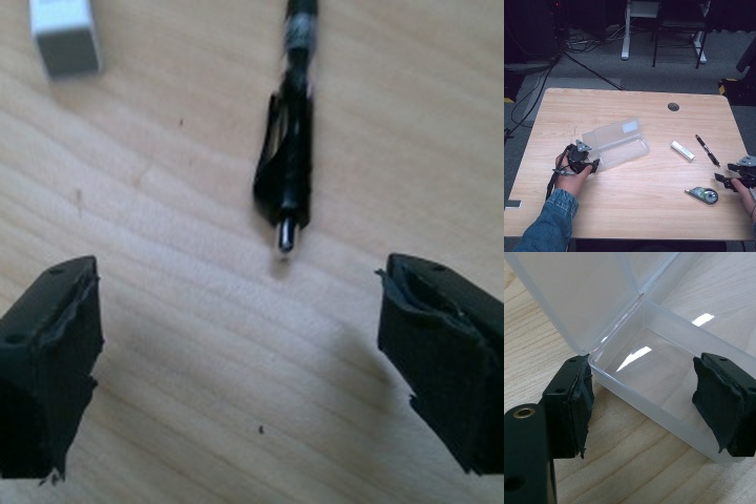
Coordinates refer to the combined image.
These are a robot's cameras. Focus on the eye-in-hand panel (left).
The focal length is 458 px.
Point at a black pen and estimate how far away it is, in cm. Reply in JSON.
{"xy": [292, 158], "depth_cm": 12.8}
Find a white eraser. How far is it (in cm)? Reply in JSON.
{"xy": [63, 34], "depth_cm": 14.2}
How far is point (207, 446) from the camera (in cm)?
10.0
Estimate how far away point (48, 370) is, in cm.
6.6
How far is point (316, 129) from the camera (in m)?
0.15
